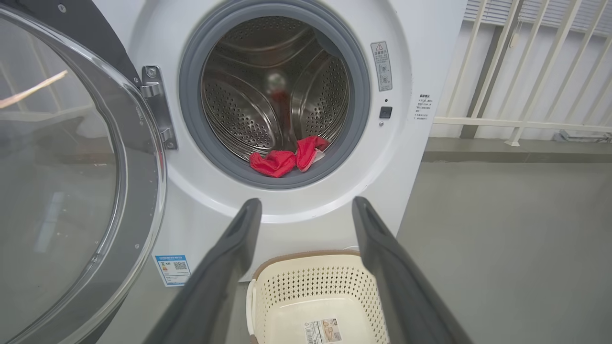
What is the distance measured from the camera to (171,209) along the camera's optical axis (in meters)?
0.453

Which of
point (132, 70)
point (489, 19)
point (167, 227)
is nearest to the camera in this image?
point (132, 70)

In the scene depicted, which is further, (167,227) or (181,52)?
(167,227)

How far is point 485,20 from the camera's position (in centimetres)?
115.7

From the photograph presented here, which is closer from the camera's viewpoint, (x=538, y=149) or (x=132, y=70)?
(x=132, y=70)

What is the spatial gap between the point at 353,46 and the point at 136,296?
2.396 feet

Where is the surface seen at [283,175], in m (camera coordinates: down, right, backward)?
(0.016, -0.045, -0.495)

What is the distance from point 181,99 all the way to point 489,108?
1.729 meters

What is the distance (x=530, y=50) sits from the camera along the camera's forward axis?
1.199 meters

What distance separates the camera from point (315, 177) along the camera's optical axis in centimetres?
47.9

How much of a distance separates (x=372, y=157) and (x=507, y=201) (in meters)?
0.890

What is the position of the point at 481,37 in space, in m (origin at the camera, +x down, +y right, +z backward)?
(-0.718, 0.967, -1.231)

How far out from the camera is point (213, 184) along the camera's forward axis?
45.7cm

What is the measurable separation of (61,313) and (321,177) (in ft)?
1.312

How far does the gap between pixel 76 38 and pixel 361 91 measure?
1.228 ft

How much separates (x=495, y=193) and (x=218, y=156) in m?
1.180

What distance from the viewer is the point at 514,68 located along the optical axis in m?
1.270

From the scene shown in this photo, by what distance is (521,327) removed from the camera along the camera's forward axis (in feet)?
1.676

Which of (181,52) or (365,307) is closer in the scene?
(181,52)

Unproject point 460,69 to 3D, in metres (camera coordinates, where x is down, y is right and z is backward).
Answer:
(-0.561, 0.888, -1.304)

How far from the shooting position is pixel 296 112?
28.85 inches

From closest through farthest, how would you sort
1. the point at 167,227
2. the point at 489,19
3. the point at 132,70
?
the point at 132,70 < the point at 167,227 < the point at 489,19

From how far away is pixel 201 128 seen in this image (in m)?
0.403
